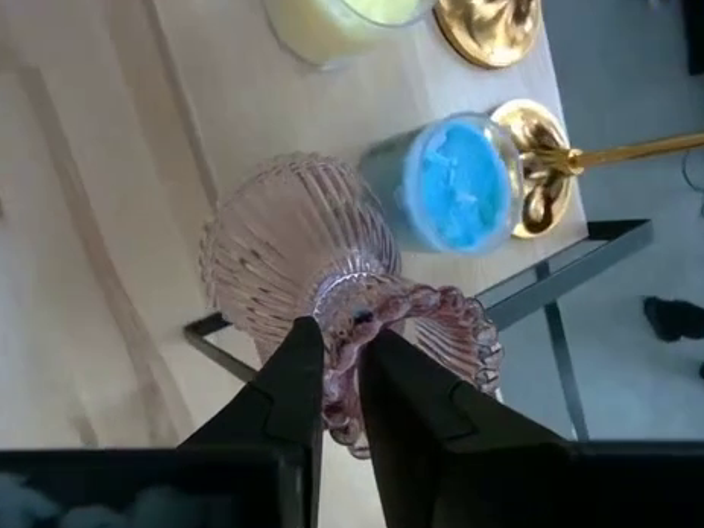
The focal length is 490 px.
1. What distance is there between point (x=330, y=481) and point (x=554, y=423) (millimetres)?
1703 millimetres.
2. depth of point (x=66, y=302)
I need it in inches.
10.8 inches.
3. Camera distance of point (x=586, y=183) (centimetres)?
193.6 centimetres.
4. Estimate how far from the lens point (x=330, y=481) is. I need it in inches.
14.6 inches.
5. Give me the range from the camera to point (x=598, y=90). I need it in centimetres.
196.7 centimetres.
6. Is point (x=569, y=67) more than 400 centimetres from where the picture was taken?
No.
